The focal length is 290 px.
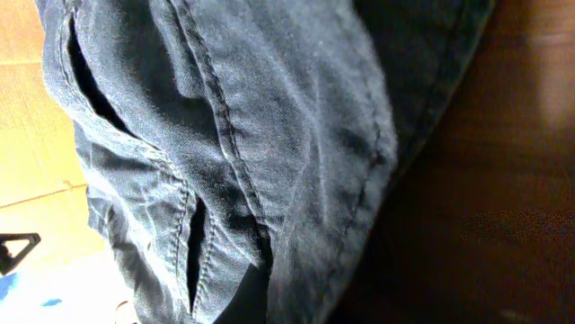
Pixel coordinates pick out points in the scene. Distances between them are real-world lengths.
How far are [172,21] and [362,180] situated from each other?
0.086 m

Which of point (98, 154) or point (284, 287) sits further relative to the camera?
point (98, 154)

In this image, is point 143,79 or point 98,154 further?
point 98,154

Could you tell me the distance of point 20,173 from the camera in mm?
893

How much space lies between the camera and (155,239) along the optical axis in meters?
0.154

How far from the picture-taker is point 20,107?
85.0cm

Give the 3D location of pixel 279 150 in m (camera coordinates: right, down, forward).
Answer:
(-0.002, -0.003, 0.097)

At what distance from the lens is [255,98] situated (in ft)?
0.321

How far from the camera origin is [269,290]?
0.220 feet

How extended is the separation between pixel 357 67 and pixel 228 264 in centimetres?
9.2

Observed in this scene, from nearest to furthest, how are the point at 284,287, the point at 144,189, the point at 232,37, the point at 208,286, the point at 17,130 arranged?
1. the point at 284,287
2. the point at 232,37
3. the point at 208,286
4. the point at 144,189
5. the point at 17,130

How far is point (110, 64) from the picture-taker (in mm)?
116

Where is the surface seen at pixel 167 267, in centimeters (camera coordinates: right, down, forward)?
(-6.2, 5.6, 15.3)

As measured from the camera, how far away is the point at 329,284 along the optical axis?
77 millimetres

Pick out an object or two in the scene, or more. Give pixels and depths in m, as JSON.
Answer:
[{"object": "cloth", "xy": [252, 135], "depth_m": 0.102}]

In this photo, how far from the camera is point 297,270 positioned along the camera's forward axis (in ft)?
0.247

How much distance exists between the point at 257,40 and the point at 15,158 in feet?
3.705
